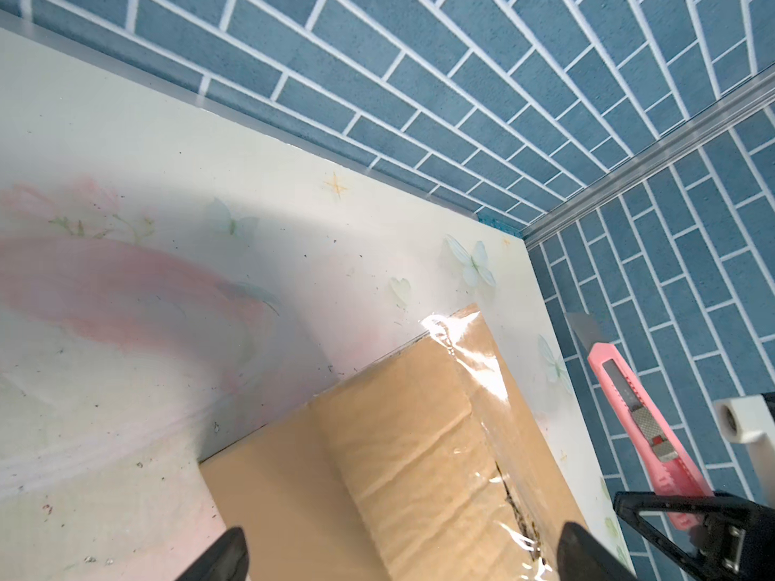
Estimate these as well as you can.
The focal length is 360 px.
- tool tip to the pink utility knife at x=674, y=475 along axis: 14 cm
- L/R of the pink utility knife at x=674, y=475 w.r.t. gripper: right
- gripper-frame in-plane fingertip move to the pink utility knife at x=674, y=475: right 22 cm; down 13 cm
